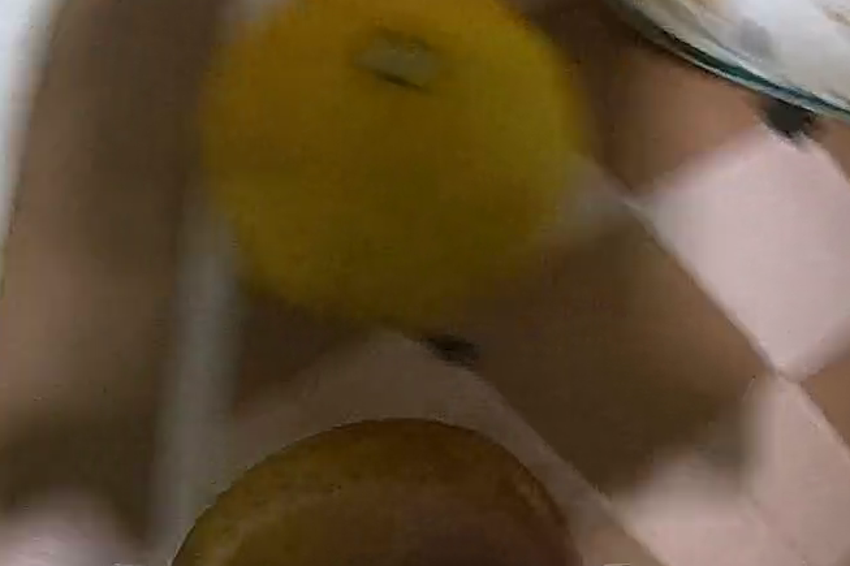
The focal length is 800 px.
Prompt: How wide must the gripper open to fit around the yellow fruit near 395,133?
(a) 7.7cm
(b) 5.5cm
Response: b

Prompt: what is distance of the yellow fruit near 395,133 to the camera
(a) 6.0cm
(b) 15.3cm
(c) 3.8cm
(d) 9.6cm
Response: d

